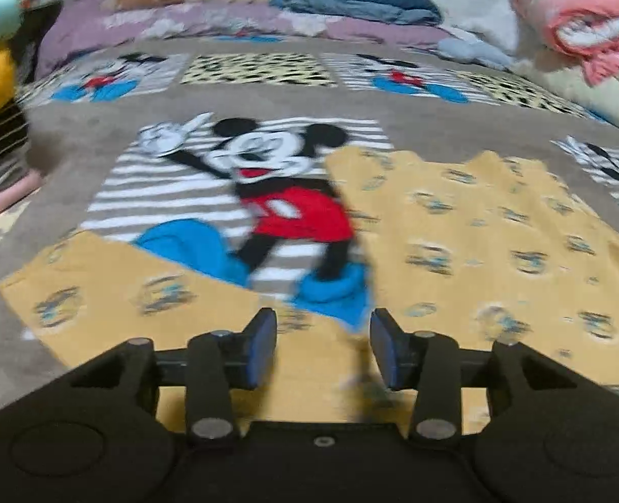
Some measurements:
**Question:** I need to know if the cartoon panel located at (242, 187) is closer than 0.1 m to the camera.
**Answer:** no

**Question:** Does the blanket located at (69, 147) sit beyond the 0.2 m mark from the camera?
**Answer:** yes

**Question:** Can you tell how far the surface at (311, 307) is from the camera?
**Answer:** 0.223 m

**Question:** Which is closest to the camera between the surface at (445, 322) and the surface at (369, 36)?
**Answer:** the surface at (445, 322)

